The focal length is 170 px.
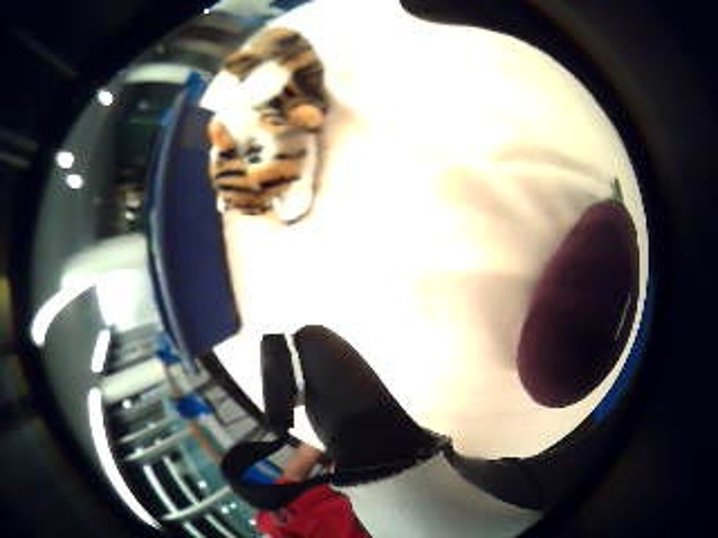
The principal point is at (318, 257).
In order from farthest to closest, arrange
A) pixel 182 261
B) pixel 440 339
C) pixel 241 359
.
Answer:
pixel 241 359, pixel 182 261, pixel 440 339

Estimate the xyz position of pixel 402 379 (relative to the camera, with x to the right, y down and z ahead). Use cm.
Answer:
(7.5, 11.0, 12.5)

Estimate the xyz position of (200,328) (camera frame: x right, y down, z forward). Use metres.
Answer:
(-0.141, 0.084, 0.172)

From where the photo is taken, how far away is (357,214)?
129 mm

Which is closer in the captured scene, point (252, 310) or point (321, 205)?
point (321, 205)

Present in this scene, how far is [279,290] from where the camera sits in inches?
7.06

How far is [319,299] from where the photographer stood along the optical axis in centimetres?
15.6

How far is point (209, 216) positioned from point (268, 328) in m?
0.160

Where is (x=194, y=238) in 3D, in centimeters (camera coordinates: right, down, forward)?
(-14.8, -2.3, 17.7)

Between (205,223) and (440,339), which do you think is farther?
(205,223)

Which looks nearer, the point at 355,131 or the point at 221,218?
the point at 355,131

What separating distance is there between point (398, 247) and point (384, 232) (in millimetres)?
15

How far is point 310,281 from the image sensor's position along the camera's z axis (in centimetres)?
15.8

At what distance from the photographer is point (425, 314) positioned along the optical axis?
0.113 metres

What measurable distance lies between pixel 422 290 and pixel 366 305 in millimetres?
45

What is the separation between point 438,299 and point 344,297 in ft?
0.242

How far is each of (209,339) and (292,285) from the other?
13.4 cm

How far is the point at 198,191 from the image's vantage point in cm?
18.2

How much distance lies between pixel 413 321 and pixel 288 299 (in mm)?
119

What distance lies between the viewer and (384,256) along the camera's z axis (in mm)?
123

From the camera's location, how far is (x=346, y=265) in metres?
0.139

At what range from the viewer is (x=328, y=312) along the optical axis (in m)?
0.153

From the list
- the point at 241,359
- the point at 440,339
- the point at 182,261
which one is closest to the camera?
the point at 440,339
